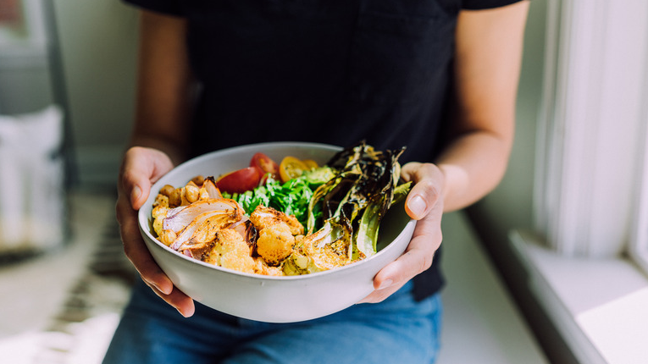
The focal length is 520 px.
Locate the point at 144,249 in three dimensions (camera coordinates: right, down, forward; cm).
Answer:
(-20, 7, 56)

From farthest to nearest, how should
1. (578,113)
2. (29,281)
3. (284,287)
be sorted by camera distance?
(29,281), (578,113), (284,287)

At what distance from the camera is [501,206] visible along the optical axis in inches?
48.5

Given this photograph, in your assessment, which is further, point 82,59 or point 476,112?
point 82,59

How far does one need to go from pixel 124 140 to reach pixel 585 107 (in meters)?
2.03

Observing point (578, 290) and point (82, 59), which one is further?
point (82, 59)

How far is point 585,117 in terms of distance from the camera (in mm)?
833

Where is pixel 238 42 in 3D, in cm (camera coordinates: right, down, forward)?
(-14, -23, 85)

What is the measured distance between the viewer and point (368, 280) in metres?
0.50

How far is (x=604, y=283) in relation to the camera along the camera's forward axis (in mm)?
829

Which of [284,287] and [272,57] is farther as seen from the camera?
[272,57]

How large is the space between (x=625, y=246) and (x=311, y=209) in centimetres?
62

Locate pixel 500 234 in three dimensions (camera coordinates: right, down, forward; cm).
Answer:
(42, 12, 123)

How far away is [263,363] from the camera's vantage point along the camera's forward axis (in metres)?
0.69

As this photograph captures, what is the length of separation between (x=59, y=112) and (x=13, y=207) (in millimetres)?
468

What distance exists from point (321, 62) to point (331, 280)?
450 millimetres

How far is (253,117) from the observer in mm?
900

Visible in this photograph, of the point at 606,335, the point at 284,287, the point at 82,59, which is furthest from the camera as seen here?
the point at 82,59

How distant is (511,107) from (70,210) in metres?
1.82

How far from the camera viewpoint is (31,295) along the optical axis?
1554 mm

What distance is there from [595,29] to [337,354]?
62 centimetres

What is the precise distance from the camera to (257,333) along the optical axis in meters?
0.76

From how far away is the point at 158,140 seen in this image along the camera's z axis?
94 cm
